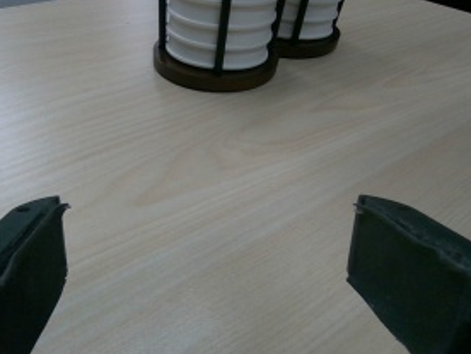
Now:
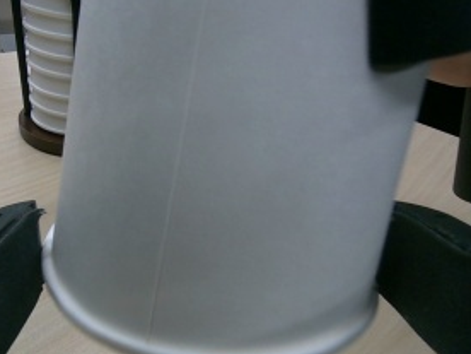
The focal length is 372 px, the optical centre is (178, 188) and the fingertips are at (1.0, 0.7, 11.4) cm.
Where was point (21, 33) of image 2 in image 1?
out of view
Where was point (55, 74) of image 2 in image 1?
out of view
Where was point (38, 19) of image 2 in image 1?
out of view
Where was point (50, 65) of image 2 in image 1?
out of view
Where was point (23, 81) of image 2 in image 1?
[161, 10]
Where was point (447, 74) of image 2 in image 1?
out of view
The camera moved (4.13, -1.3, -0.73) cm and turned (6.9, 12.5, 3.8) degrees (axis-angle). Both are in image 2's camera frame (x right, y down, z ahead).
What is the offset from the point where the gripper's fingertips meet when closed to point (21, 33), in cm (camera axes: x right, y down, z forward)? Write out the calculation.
In image 1: out of view, so can't triangulate
Estimated depth ≈ 27.9 cm
Right of the camera = (x − centre x) × depth / focal length = (21 − 178) × 27.9 / 372 = -11.8 cm
Down from the camera = (y − centre y) × depth / focal length = (33 − 188) × 27.9 / 372 = -11.6 cm
From the fingertips = (right, down, depth) − fingertips = (-11.8, -11.6, 27.9) − (1.0, 0.7, 11.4) = (-12.8, -12.3, 16.5) cm
Between the fingers? no
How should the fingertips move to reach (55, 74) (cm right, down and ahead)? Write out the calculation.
In image 1: out of view, so can't triangulate
Estimated depth ≈ 26.9 cm
Right of the camera = (x − centre x) × depth / focal length = (55 − 178) × 26.9 / 372 = -8.9 cm
Down from the camera = (y − centre y) × depth / focal length = (74 − 188) × 26.9 / 372 = -8.2 cm
From the fingertips = (right, down, depth) − fingertips = (-8.9, -8.2, 26.9) − (1.0, 0.7, 11.4) = (-9.9, -8.9, 15.5) cm
Between the fingers? no
